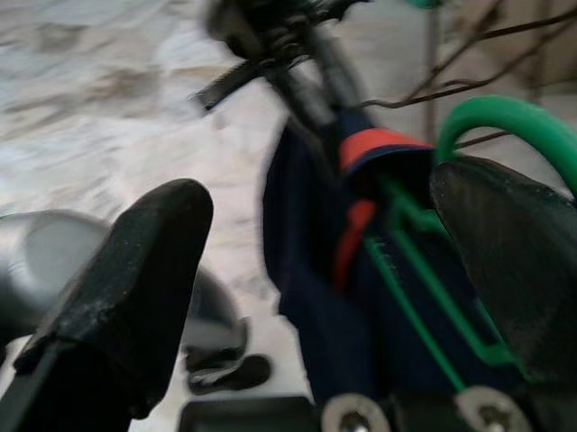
Relative to the camera, the spot at pixel column 503, row 182 sits at a depth of 3.0 in.
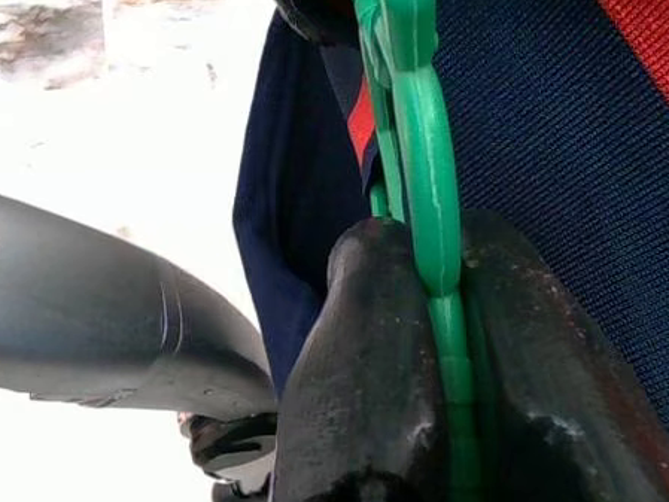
Relative to the camera, the spot at pixel column 105, row 321 sits at a depth of 11.4 in.
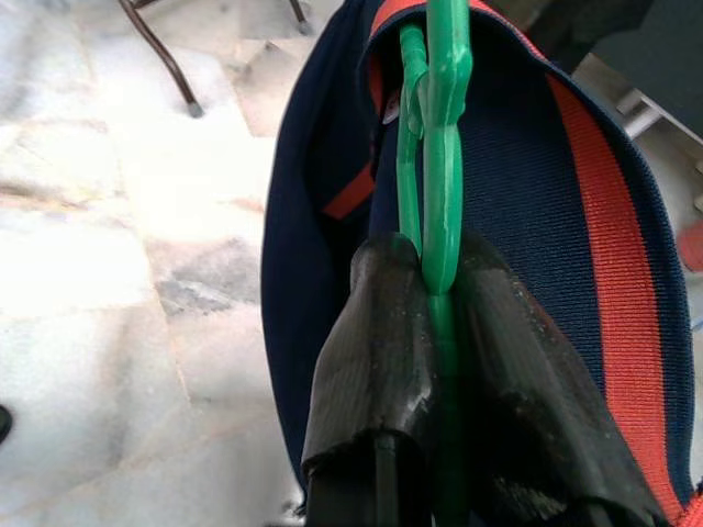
Relative to the camera, the spot at pixel column 18, row 334 sits at a depth of 27.2 in.
